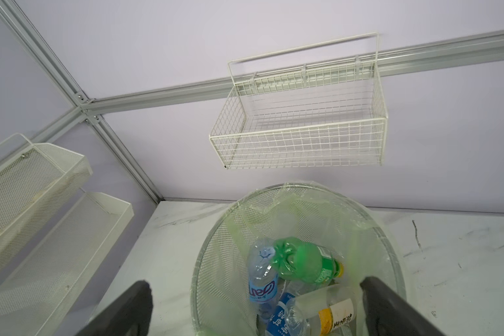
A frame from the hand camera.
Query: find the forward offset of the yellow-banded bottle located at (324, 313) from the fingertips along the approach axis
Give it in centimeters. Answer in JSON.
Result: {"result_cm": 14.7}
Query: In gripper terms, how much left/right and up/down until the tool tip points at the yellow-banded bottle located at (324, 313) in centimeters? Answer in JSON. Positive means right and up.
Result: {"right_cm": 11.3, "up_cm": -26.4}
